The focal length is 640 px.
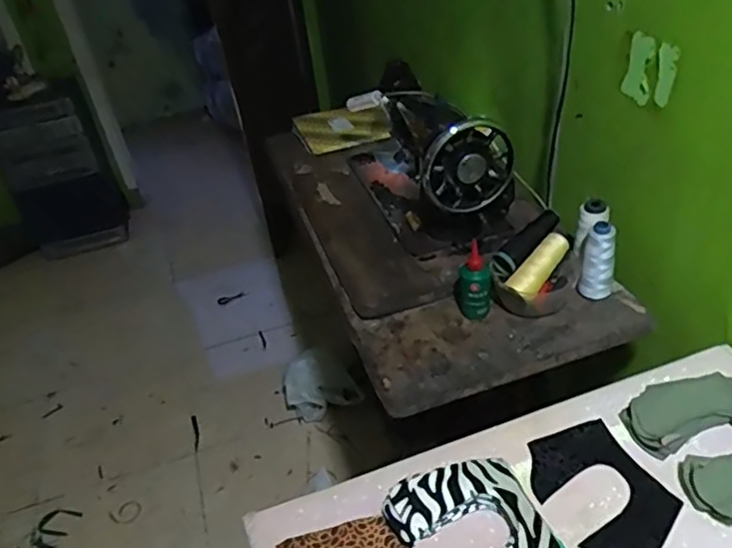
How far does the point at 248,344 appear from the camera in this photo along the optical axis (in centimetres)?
192.7

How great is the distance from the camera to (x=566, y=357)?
0.825 m

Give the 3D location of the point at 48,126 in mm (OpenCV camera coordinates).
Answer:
(-1064, -495, 2209)

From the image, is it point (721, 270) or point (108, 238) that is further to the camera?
point (108, 238)

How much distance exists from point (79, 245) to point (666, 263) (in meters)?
2.197

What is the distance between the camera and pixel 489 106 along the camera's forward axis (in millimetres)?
1212

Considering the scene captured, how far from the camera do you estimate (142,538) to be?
5.030ft

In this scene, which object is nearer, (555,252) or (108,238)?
(555,252)

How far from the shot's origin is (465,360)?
0.821m

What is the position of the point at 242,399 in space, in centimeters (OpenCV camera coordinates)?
(-33.6, 34.3, 175.5)

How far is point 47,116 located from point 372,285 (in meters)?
1.712

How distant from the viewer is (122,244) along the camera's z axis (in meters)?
2.484

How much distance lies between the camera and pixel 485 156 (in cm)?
88.4

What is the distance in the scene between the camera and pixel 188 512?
1561 mm

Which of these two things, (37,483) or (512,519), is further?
(37,483)

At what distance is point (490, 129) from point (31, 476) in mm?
1438

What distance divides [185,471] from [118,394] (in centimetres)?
33.0

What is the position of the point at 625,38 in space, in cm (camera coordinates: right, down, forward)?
(33.5, -30.4, 82.1)

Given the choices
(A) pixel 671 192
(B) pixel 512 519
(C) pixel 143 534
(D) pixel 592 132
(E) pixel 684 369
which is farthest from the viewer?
(C) pixel 143 534

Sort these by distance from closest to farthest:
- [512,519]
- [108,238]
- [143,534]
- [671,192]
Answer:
[512,519] < [671,192] < [143,534] < [108,238]

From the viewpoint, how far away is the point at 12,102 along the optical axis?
2295 millimetres

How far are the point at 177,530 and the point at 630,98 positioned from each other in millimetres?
1361

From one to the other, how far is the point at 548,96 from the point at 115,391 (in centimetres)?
141.7
